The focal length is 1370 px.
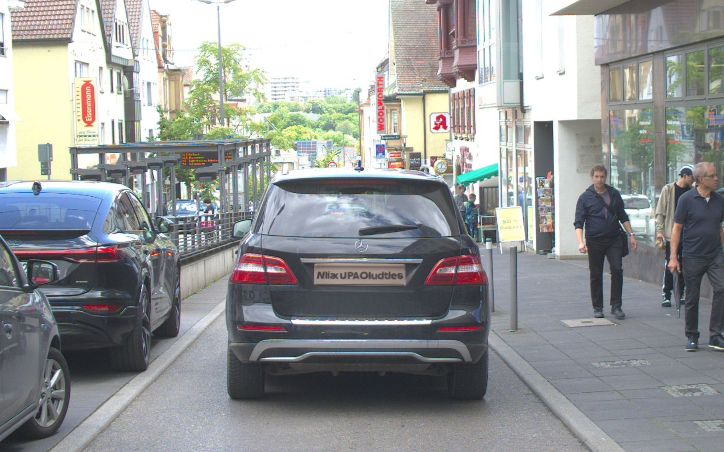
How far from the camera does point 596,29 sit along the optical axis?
2623 centimetres

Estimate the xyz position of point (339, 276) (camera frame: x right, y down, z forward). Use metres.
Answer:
(-0.15, 0.34, 9.32)

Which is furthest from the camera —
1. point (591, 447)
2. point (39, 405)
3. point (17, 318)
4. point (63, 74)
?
point (63, 74)

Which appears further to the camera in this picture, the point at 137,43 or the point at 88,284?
the point at 137,43

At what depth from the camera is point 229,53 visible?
1808 inches

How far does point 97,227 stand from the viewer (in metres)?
11.2

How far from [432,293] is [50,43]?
54073 millimetres

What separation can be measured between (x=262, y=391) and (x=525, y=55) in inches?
1030

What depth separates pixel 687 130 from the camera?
749 inches

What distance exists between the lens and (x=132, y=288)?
11037 millimetres

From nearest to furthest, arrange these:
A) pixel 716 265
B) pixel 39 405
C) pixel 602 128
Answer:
pixel 39 405, pixel 716 265, pixel 602 128

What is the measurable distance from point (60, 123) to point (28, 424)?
55020mm

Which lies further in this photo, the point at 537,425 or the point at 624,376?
the point at 624,376

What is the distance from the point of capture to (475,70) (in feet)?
147

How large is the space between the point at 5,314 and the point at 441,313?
10.8 ft

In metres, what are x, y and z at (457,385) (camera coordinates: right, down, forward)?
(0.73, 1.21, 10.50)

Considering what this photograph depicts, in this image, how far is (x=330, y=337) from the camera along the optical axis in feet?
30.0

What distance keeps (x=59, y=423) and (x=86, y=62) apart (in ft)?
181

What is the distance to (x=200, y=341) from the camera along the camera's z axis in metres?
14.1

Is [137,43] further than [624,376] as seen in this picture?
Yes

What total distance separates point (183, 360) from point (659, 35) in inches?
392

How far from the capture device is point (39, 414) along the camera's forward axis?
7974 mm

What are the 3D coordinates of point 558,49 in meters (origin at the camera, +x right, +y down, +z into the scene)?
(4.26, -3.83, 29.87)
